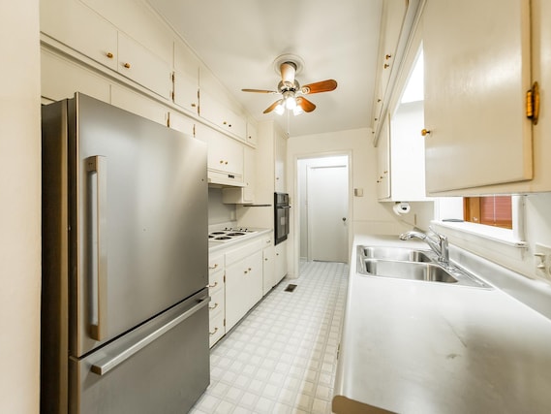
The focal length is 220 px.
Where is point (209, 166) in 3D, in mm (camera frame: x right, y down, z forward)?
(-622, -382, 2033)

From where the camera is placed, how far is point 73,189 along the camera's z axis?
0.74 meters

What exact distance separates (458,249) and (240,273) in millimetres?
1706

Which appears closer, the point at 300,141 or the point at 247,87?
the point at 247,87

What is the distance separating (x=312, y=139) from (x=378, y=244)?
2.11m

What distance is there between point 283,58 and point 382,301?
192cm

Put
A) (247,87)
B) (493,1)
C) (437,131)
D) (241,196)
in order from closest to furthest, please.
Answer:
1. (493,1)
2. (437,131)
3. (247,87)
4. (241,196)

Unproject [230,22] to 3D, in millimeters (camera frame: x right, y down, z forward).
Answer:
(-313, -1288, 1512)

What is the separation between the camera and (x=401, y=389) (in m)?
0.43

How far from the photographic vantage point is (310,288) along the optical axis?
305 cm

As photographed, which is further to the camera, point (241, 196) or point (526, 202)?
point (241, 196)

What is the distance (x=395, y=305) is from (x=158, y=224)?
105 centimetres

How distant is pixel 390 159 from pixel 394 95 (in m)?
0.48

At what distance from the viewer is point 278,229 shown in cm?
303

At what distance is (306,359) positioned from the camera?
5.44 ft

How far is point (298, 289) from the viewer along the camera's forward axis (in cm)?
302

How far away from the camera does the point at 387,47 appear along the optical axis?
1.40 m

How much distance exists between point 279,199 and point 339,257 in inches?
82.6

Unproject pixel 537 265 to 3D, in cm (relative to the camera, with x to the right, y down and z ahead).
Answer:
(91, 20, 75)

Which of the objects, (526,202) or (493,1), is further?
(526,202)

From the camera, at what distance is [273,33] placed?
1.59 metres

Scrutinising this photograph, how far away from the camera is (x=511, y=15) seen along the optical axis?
37cm

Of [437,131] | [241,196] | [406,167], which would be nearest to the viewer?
[437,131]
